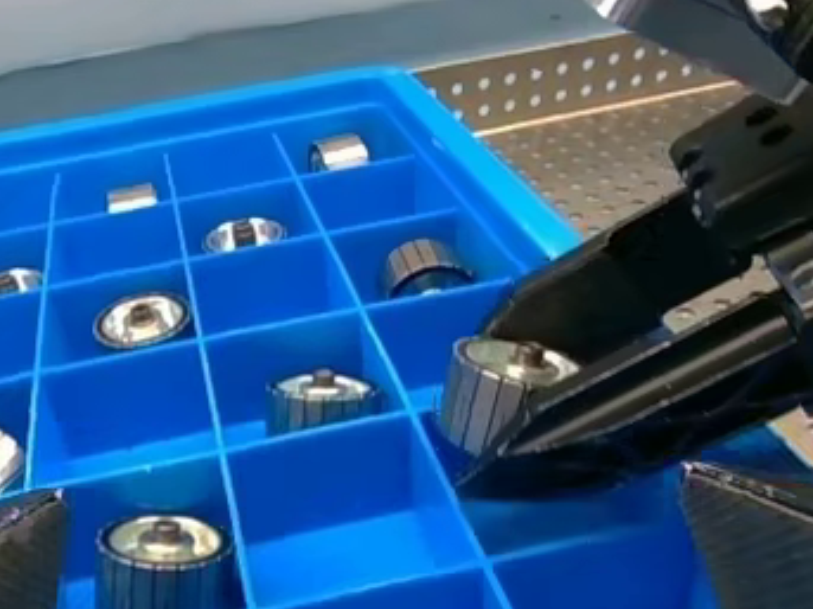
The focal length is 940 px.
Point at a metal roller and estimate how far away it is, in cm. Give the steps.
Position in the image: (167, 562)
Endpoints: (98, 574), (231, 574)
Size in the image = 231 - 98 = 133 px
Real size ≈ 3.2 cm
Depth = focal length × real size / size in the image = 940 × 3.2 / 133 = 22.6 cm
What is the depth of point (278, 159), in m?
0.41
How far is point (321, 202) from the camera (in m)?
0.38
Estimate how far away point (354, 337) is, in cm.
29.0
